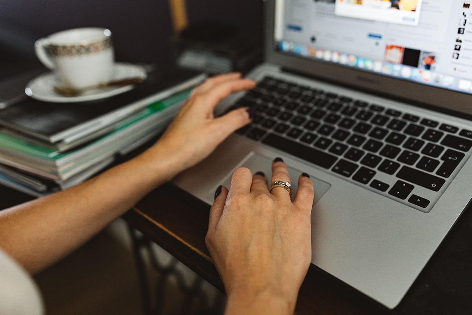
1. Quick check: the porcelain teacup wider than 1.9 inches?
Yes.
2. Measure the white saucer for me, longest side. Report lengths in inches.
Approx. 6.0 inches.
